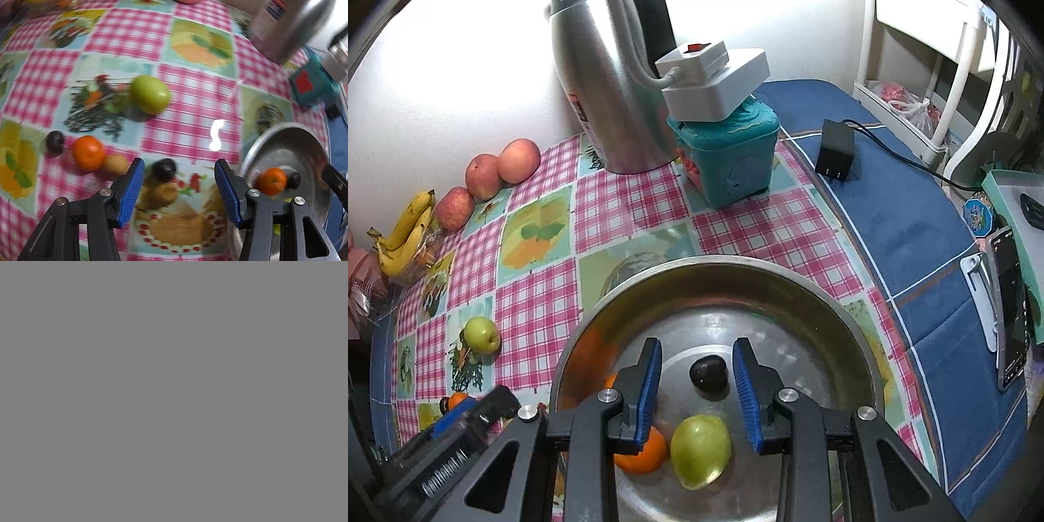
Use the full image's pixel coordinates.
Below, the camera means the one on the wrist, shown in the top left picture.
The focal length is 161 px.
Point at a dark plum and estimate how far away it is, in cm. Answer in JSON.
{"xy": [165, 169], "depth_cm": 14.7}
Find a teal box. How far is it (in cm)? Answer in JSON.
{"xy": [312, 84], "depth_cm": 20.6}
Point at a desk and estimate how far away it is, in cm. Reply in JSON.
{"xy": [191, 102], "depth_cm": 20.1}
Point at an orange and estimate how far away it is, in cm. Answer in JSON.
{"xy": [89, 152], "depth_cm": 13.2}
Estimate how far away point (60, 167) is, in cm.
14.4
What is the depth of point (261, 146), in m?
0.17
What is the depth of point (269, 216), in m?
0.06
